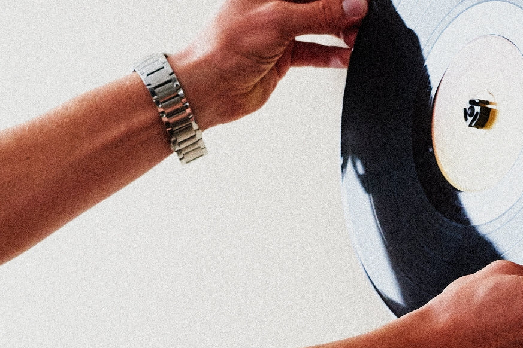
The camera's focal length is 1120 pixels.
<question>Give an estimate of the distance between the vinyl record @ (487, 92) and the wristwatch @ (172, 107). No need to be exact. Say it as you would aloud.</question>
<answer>Nine inches</answer>
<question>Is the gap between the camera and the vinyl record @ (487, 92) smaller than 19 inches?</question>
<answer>Nope</answer>
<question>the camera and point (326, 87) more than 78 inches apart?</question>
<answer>Nope</answer>
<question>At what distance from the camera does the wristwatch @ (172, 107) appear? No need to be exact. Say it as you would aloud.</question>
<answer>Thirty-one inches</answer>
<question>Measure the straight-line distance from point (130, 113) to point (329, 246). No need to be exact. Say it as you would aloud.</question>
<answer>Seven inches</answer>
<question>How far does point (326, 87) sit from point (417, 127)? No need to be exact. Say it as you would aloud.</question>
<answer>Five inches</answer>
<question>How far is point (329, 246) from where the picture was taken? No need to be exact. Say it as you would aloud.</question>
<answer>Thirty-three inches</answer>
